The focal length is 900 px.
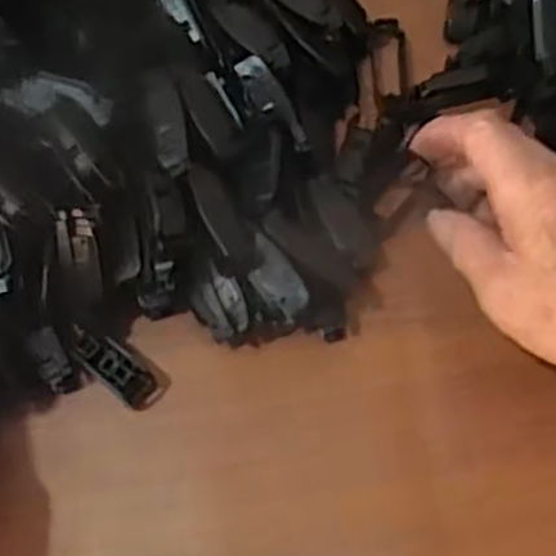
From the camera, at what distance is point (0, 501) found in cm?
36.8

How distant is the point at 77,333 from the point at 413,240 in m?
0.158

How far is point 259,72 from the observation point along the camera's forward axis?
1.345ft

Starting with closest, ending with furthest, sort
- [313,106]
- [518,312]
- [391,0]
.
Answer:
[518,312], [313,106], [391,0]

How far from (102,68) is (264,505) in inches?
7.74

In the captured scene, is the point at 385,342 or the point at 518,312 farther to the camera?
the point at 385,342

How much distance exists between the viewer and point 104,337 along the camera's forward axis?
387 millimetres

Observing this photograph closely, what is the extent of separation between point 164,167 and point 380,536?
17.6 cm

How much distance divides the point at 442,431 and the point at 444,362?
0.031m

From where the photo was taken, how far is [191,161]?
37.2 centimetres

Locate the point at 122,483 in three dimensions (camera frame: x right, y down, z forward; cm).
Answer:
(-6.5, 8.6, 37.3)

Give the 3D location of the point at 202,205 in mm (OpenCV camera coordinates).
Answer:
(-31, -29, 367)

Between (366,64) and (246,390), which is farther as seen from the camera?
(366,64)

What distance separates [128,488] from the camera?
1.220 ft

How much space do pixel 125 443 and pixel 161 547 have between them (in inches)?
1.84

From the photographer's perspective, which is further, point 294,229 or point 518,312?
point 294,229

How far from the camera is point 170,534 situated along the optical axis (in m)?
0.364

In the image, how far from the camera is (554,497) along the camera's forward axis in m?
0.361

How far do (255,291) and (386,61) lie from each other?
15.4 cm

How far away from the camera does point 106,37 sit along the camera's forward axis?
0.394m

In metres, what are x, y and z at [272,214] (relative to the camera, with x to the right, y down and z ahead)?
(-0.002, -0.027, 0.377)

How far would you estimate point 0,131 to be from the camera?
1.241ft

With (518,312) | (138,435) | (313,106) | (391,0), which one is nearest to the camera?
(518,312)
